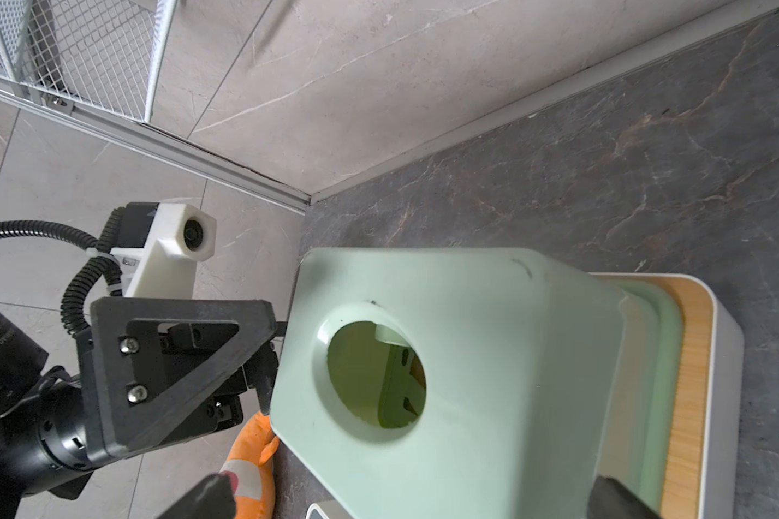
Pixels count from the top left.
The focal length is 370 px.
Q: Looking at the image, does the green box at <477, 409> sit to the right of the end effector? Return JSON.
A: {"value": true}
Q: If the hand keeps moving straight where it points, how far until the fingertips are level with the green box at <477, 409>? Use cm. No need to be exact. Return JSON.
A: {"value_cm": 2}
